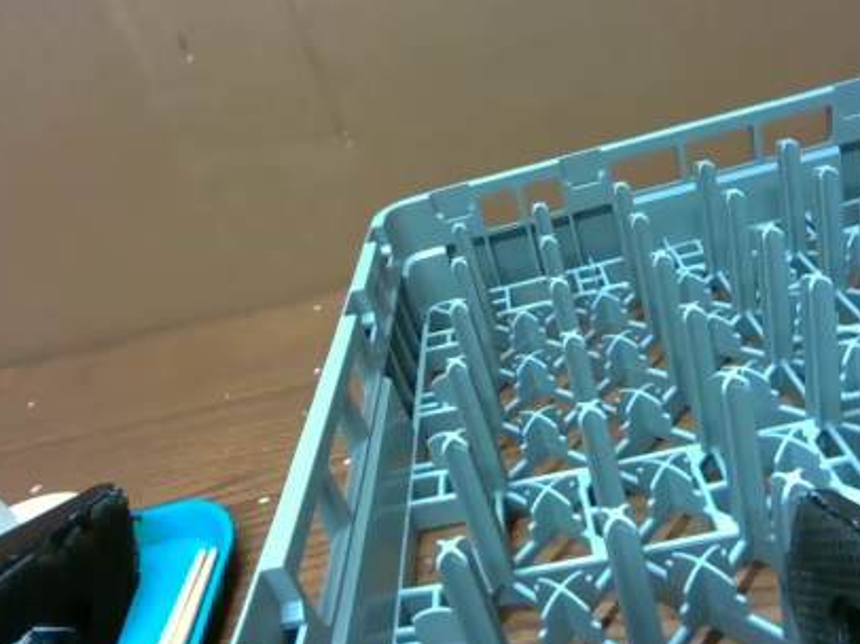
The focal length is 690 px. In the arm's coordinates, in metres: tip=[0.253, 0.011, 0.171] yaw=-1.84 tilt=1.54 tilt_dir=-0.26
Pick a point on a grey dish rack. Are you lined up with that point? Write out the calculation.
Grey dish rack: at (827, 316)
Spot straight below the gripper: below the image
Gap right in the image ≈ 0.140 m
Gap up in the image ≈ 0.211 m
Image right, in the arm's axes = (cos(yaw), sin(yaw)) = (cos(-1.84), sin(-1.84)) = (-0.266, -0.964)
Image up, in the arm's axes = (-sin(yaw), cos(yaw)) = (0.964, -0.266)
Move = gap right × image right + gap up × image up = 0.140 × (-0.266, -0.964) + 0.211 × (0.964, -0.266) = (0.166, -0.191) m
Goal = tip + move = (0.253, 0.011) + (0.166, -0.191) = (0.419, -0.180) m
Distance to move = √(0.166² + (-0.191)²) = 0.253 m
Lined up (within 0.02 m)? 0.253 ≥ 0.02, so no
